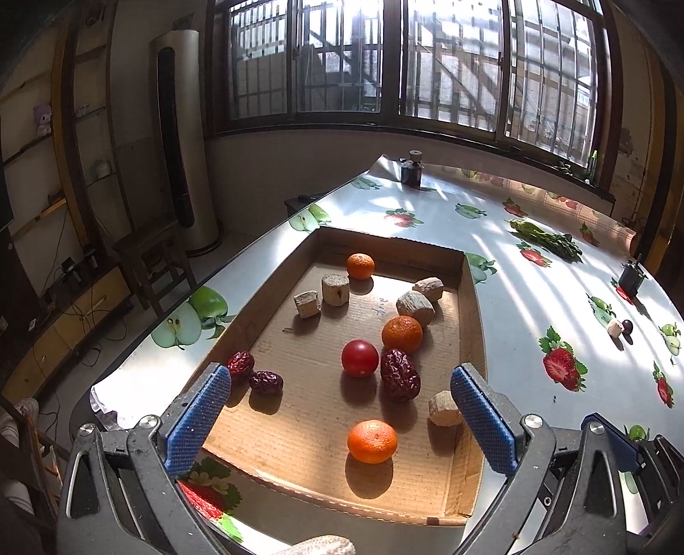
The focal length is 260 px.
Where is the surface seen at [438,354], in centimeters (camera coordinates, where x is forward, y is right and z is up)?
(23.0, 9.2, -6.3)

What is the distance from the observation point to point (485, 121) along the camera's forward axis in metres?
1.058

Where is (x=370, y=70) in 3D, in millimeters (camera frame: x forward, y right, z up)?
(1116, 168, 1248)

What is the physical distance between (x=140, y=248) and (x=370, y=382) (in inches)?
55.90

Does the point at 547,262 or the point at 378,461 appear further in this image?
the point at 547,262

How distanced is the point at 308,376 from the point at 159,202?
74.50 inches

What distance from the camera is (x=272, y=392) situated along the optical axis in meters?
0.192

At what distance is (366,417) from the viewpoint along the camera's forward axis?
0.601ft

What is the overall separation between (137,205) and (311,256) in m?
1.750

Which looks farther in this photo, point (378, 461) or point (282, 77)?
point (282, 77)

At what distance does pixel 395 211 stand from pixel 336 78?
1340mm

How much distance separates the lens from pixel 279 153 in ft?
4.843

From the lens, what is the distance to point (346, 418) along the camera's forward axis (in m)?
0.183

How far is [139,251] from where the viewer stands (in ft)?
3.531

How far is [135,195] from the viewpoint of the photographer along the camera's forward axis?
129.0 centimetres

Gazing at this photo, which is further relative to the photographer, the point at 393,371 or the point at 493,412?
the point at 393,371

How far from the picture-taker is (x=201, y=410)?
0.255 feet
